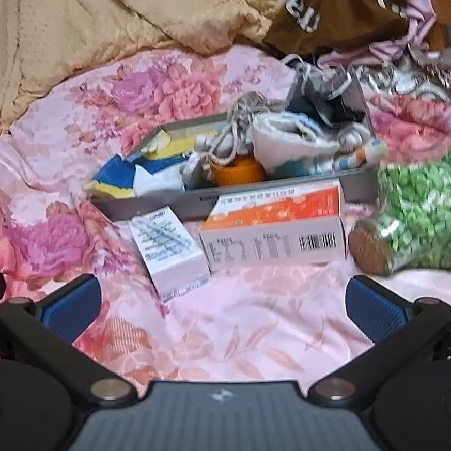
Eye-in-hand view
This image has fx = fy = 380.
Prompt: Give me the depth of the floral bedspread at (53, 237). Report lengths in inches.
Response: Around 16.6 in.

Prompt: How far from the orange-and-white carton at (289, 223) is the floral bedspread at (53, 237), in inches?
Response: Roughly 11.0 in.

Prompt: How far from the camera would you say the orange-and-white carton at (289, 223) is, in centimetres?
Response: About 31.2 cm.

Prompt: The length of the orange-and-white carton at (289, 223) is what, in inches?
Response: close to 4.9 in

